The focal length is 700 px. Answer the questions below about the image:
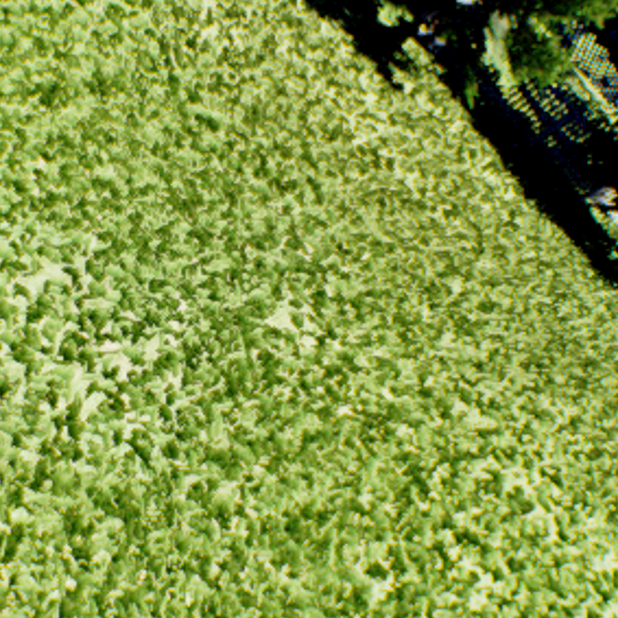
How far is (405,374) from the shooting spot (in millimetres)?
6343

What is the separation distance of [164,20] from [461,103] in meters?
8.68

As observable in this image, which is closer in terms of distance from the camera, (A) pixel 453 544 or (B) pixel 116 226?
(B) pixel 116 226

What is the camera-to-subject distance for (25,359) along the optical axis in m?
3.25

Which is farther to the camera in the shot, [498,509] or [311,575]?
[498,509]

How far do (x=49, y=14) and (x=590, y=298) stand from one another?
34.5 ft

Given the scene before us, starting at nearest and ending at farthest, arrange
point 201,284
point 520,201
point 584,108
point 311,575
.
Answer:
point 311,575
point 201,284
point 520,201
point 584,108

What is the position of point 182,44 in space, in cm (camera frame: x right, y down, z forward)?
(-125, -255, 661)

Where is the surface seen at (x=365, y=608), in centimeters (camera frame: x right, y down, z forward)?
(29, 177, 432)

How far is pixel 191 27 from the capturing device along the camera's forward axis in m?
6.85

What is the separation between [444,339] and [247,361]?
10.9ft

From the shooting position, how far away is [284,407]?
472cm

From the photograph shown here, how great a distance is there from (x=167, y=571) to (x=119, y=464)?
0.57 metres

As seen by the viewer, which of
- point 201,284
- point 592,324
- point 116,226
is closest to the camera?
point 116,226

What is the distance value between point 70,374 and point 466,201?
819 centimetres

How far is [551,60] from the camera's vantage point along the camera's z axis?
10.9m

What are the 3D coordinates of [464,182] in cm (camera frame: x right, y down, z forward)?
(214, -188, 1107)

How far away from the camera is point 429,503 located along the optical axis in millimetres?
5566

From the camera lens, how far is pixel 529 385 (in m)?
8.60

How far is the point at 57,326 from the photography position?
11.7 ft

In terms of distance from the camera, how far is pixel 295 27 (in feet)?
31.5

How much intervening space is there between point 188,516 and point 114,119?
9.78ft

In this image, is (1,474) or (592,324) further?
(592,324)
